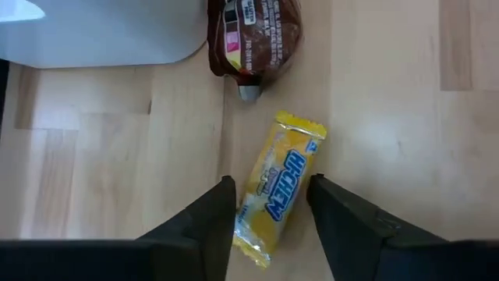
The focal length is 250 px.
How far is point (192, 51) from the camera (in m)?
0.119
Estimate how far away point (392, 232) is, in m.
0.061
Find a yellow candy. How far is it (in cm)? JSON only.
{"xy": [284, 168], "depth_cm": 10.1}
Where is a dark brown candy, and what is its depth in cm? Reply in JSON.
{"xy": [253, 35], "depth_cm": 9.4}
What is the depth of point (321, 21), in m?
0.112
